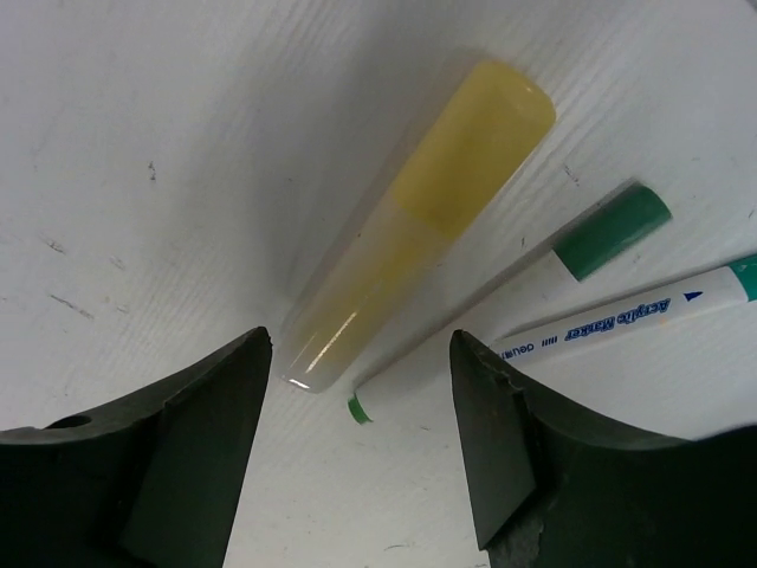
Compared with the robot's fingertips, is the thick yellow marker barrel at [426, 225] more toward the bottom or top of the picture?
The thick yellow marker barrel at [426, 225] is closer to the top edge than the robot's fingertips.
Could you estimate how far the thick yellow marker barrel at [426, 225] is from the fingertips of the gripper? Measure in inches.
That's about 1.8in.
